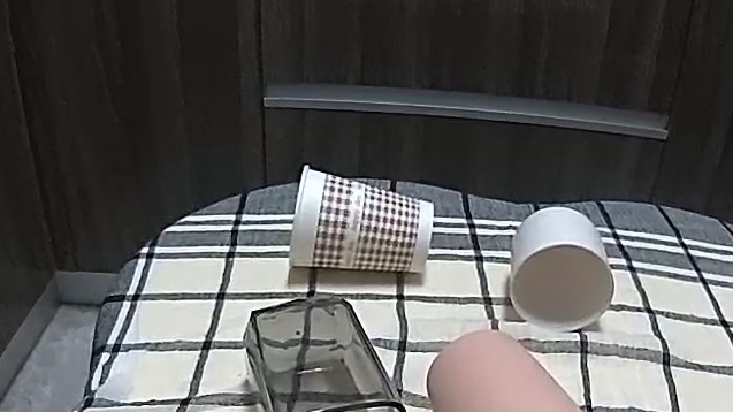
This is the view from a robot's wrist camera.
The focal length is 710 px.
Taking the white cup @ (562,271) as the fixed target, in which direction, right or left, must the checked paper cup @ (360,236) travel within the frame?
=> Right.
To drag the checked paper cup @ (360,236) across to the smoky square cup @ (318,409), does it go up or down in the image?
=> Down.
Where is the white cup @ (562,271) relative to the smoky square cup @ (318,409) in the image, left or right?
=> Right.
